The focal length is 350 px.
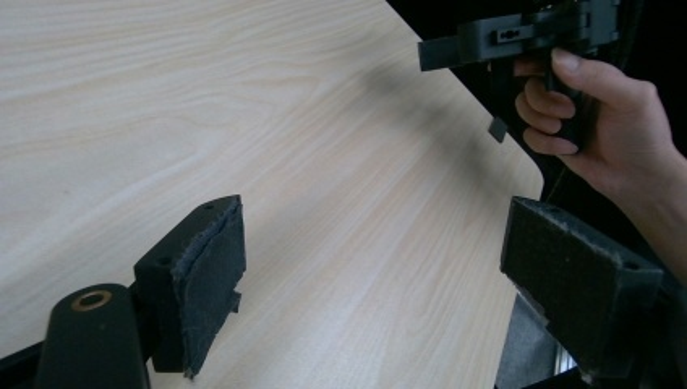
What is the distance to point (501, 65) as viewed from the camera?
0.270 metres

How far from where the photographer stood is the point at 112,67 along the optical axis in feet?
0.621

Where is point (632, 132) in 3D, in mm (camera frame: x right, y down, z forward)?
(203, -44, 245)

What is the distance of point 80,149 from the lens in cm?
16.1

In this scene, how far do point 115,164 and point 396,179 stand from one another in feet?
0.601

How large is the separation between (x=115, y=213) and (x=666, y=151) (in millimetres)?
343

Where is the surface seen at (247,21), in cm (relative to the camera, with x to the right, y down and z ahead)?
(-7.4, -13.3, 26.9)

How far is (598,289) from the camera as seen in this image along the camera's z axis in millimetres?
65

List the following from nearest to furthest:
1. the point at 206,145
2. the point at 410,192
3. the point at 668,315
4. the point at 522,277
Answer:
the point at 668,315
the point at 522,277
the point at 206,145
the point at 410,192

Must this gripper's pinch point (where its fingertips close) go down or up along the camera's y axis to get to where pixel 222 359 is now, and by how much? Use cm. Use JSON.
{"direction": "down", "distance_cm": 6.3}

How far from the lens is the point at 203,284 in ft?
0.235

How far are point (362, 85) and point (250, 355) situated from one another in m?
0.236

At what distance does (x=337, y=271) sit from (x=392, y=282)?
0.131ft

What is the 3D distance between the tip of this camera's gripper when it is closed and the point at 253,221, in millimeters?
97

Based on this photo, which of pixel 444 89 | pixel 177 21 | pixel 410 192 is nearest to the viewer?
pixel 177 21

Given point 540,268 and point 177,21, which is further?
point 177,21

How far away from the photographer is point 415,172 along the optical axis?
29.0 cm

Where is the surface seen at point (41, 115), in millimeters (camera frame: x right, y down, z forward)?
(-138, -36, 159)

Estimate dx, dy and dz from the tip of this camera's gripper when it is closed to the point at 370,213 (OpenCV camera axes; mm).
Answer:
(8, 5, 127)

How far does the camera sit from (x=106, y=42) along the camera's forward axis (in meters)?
0.194

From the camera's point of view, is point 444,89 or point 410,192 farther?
point 444,89

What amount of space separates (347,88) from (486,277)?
19.1 centimetres

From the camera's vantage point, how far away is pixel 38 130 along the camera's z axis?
15.5 centimetres

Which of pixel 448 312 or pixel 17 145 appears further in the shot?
pixel 448 312

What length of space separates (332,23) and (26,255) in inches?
11.71

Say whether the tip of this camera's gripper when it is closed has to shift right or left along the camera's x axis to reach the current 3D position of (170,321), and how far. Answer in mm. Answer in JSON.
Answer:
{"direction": "left", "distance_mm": 41}

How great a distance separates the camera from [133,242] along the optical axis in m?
0.154
